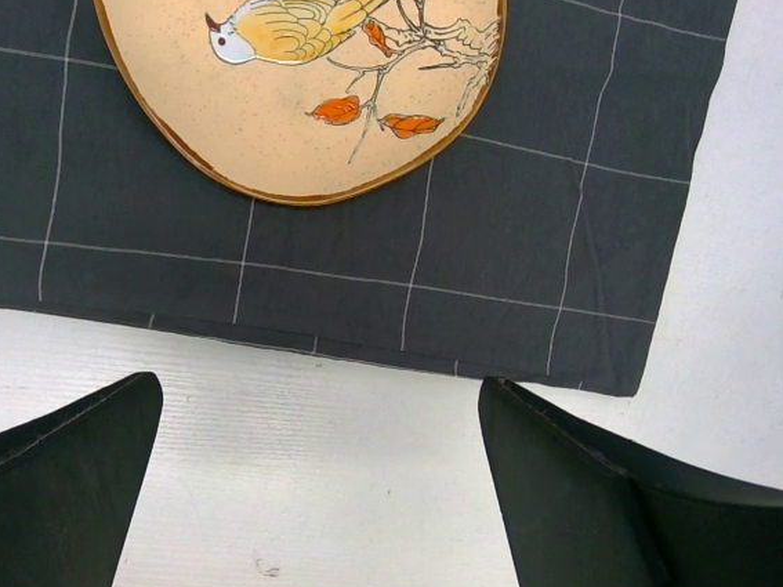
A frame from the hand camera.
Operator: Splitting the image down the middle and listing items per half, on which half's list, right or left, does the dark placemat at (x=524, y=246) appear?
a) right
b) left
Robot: a
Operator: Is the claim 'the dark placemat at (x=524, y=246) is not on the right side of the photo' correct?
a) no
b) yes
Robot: a
